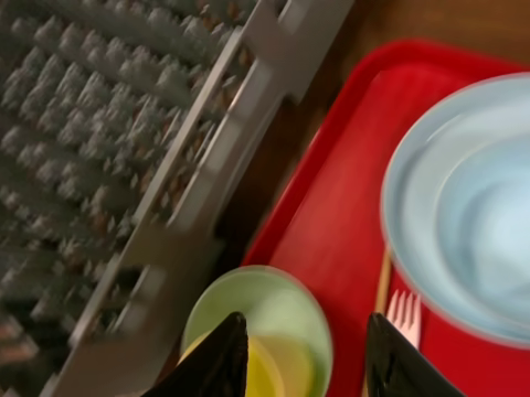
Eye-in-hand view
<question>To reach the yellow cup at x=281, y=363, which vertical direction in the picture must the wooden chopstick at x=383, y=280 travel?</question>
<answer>down</answer>
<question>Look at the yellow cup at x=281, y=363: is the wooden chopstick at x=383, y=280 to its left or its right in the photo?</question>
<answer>right</answer>
